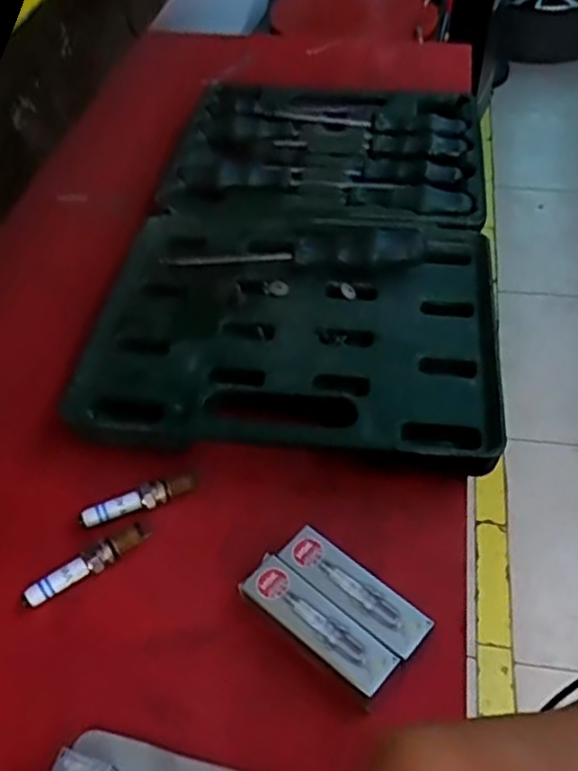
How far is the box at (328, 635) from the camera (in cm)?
34.7
